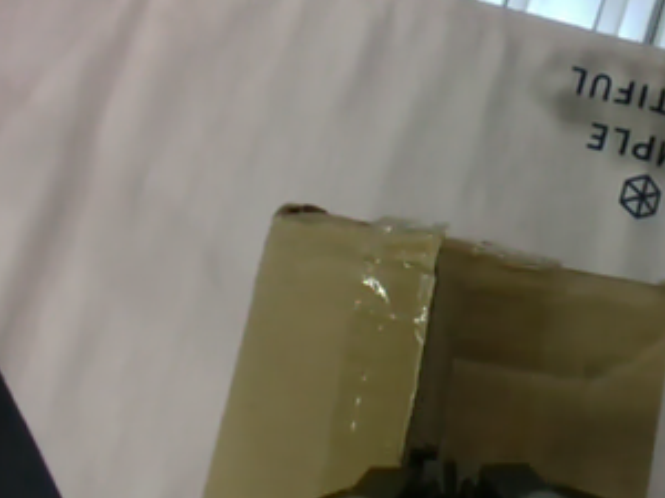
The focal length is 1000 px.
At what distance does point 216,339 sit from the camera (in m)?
0.408

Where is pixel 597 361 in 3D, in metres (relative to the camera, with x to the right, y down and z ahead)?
(0.061, 0.026, 0.228)

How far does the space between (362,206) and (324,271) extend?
0.180 metres

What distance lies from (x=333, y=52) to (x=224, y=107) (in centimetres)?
5.0

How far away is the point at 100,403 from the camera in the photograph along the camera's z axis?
0.409m

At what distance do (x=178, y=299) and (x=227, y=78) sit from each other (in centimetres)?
9.3

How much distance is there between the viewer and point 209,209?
414 millimetres

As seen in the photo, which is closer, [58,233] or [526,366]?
[526,366]

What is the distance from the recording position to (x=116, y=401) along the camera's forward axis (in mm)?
409

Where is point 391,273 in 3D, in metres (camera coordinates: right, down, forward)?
(0.013, 0.005, 0.221)

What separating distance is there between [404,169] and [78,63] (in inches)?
5.54

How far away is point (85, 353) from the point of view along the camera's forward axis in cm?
41.2

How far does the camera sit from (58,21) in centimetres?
42.9

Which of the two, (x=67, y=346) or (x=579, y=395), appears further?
(x=67, y=346)

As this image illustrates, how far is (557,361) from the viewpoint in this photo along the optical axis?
0.746ft

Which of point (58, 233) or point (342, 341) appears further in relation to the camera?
point (58, 233)

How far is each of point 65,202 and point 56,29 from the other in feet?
0.238

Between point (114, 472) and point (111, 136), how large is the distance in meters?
0.133

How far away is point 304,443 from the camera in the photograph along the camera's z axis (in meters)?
0.225

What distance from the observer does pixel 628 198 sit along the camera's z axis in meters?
0.395

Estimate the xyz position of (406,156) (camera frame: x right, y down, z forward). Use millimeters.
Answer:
(30, -38, 408)
